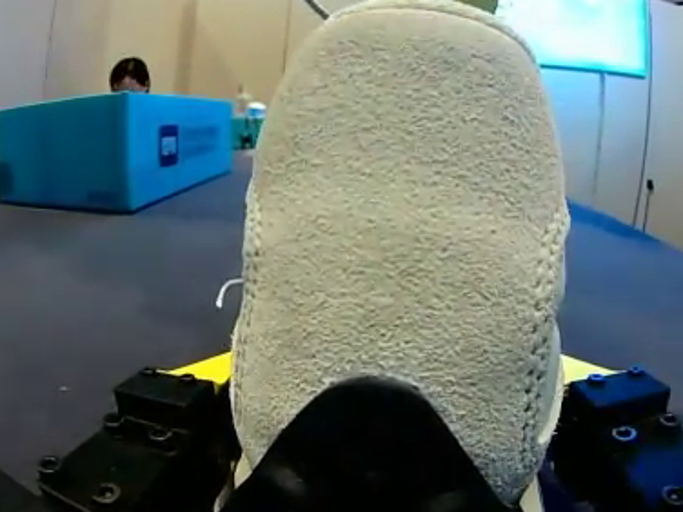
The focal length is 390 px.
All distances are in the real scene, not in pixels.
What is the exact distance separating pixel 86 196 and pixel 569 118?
222.9cm

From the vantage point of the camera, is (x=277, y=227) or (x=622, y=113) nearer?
(x=277, y=227)

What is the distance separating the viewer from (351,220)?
0.198 feet

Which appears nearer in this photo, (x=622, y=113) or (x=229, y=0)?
(x=622, y=113)

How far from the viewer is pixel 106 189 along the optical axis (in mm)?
399

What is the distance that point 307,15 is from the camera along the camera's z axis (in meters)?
2.130

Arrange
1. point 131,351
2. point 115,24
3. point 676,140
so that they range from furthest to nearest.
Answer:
point 115,24, point 676,140, point 131,351

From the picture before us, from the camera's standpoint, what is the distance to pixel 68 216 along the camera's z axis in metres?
0.381

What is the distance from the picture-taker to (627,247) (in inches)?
12.97

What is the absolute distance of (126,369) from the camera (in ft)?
0.507

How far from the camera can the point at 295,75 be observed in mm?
64

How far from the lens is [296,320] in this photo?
0.210ft

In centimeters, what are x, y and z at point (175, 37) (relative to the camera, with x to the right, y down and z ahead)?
(-128.9, -153.5, 230.6)

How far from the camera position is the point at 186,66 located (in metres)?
2.473

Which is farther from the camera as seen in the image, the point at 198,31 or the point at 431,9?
the point at 198,31

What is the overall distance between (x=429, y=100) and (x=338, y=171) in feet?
0.062

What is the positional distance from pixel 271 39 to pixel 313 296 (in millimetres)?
2656

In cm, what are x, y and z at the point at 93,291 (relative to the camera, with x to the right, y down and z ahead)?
(-16.9, 2.9, 22.1)

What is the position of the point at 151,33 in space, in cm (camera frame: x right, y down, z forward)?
(-139.2, -146.5, 211.4)

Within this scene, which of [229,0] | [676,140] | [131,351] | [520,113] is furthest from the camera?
[229,0]

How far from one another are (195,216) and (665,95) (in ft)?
8.644

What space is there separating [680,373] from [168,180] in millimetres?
567

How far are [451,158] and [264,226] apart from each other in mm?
34
